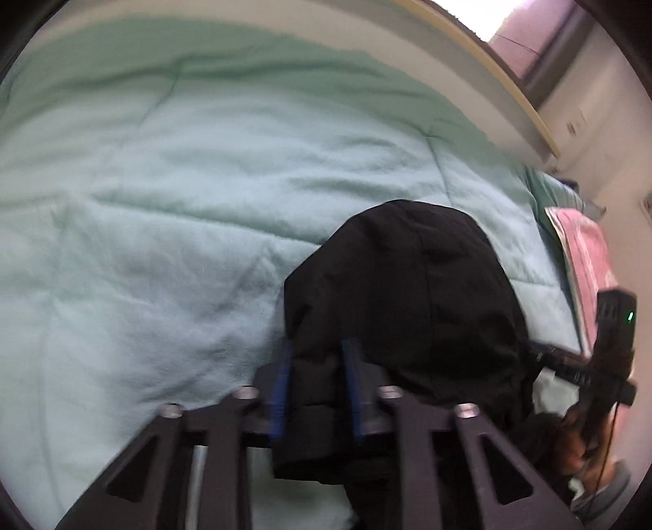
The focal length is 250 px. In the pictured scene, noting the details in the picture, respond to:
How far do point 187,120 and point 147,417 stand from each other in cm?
22.0

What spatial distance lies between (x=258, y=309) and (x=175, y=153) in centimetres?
13.2

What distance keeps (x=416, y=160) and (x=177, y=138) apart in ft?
0.873

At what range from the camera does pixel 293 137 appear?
0.655 feet

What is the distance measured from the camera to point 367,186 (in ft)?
0.697

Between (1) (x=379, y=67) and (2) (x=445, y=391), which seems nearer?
(2) (x=445, y=391)

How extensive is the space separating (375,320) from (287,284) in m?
0.053

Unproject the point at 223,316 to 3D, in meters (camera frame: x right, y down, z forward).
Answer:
(-0.049, 0.019, 0.117)

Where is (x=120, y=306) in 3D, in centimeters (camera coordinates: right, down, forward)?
(-9.9, 1.4, 9.4)

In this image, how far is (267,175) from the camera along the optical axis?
0.169m

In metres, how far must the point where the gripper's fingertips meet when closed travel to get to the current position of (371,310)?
0.033

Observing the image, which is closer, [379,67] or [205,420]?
[205,420]

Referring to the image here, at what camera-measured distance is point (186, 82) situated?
18.3 centimetres

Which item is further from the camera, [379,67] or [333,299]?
[379,67]

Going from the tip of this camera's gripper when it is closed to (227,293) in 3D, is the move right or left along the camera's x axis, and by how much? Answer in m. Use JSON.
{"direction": "left", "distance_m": 0.048}

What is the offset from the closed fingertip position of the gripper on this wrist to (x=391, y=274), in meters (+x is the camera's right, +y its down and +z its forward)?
(0.040, -0.037, 0.010)

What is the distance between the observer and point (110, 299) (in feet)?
0.304

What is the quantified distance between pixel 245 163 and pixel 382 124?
20.6 centimetres

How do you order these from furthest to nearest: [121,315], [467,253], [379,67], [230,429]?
[379,67]
[467,253]
[121,315]
[230,429]

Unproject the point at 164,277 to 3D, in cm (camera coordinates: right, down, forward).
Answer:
(-8.1, -0.1, 11.2)

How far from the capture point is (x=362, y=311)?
134 millimetres

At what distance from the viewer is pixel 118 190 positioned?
115mm

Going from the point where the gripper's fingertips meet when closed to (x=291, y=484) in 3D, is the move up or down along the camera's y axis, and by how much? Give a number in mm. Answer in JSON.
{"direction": "down", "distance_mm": 67}

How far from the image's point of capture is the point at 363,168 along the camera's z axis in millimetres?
221

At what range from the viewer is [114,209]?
10.9 centimetres

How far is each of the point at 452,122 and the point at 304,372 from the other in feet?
1.487

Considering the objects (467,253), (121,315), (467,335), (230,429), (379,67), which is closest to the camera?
(230,429)
